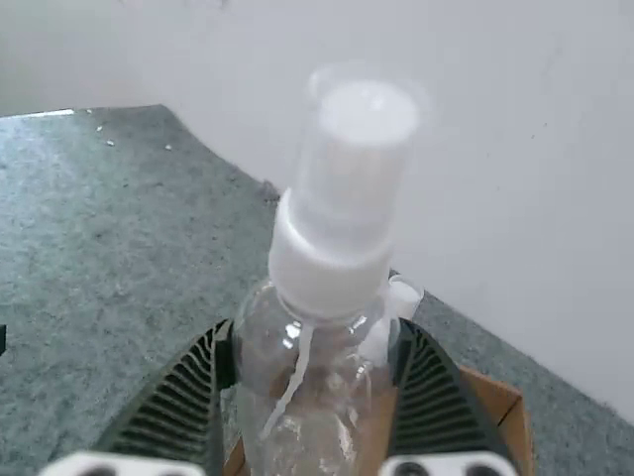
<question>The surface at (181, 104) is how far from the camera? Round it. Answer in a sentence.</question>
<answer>The surface at (181, 104) sits about 24 in away.</answer>
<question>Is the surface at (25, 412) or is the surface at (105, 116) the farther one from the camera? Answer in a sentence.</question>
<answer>The more distant is the surface at (105, 116).</answer>
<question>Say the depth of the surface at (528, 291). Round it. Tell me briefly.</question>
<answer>Close to 17 in.</answer>
